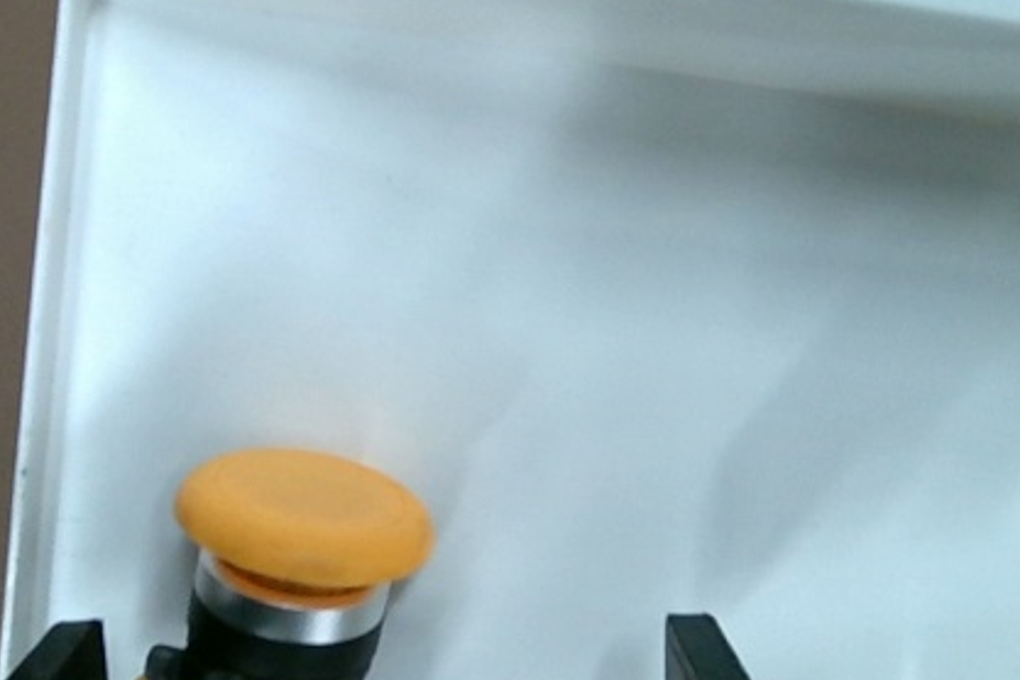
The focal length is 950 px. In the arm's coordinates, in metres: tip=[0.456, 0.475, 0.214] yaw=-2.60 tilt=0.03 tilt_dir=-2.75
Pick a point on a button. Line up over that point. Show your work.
Button: at (289, 637)
Where the gripper would land: (386, 632)
Gap right in the image: about -0.014 m
Gap up in the image: about 0.007 m
Image right, in the arm's axes = (cos(yaw), sin(yaw)) = (cos(-2.60), sin(-2.60)) = (-0.857, -0.516)
Image up, in the arm's axes = (-sin(yaw), cos(yaw)) = (0.516, -0.857)
Move = gap right * image right + gap up * image up = -0.014 * (-0.857, -0.516) + 0.007 * (0.516, -0.857) = (0.016, 0.001) m
Goal = tip + move = (0.456, 0.475) + (0.016, 0.001) = (0.472, 0.476) m
Distance to move = sqrt(0.016^2 + 0.001^2) = 0.016 m
Lined up before moving (within 0.02 m)? 0.016 < 0.02, so yes
